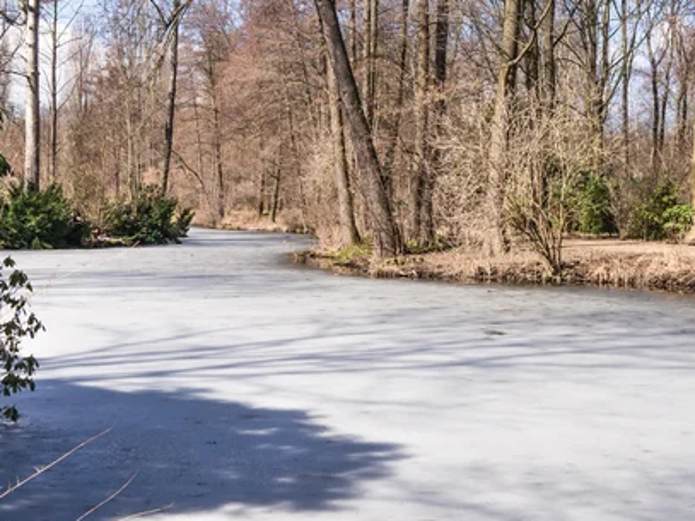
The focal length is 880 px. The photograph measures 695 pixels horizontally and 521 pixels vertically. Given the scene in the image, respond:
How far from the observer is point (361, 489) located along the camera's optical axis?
12.8 ft

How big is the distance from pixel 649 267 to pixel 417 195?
5.23 m

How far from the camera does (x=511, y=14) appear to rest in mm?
14420

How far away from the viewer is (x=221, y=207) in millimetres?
39738

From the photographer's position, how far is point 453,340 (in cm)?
763

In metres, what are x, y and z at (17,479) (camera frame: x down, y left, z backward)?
(0.97, 1.47, -3.94)

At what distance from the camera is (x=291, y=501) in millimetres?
3726

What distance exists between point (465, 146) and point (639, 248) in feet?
14.8

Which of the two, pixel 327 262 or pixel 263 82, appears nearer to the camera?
pixel 327 262

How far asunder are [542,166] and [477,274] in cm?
204

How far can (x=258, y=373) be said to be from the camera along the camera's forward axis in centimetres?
610

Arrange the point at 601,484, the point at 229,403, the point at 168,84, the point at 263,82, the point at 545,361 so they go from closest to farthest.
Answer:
the point at 601,484 → the point at 229,403 → the point at 545,361 → the point at 263,82 → the point at 168,84

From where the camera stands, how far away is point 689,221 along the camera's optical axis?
1847 cm

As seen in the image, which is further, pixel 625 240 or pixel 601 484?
pixel 625 240

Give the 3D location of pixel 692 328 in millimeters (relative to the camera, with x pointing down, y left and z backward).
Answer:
(658, -3345, -8671)

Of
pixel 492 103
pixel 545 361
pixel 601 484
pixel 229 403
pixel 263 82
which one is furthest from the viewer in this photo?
pixel 263 82

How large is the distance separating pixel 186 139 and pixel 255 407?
37.8 m

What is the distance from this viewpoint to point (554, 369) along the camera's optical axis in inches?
254

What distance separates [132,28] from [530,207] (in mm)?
26733

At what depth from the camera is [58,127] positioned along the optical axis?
144 ft

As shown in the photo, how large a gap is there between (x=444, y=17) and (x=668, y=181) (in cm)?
714

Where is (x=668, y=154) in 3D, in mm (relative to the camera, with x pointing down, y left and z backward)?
(-3439, -10395, -28619)

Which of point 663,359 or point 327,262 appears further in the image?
point 327,262
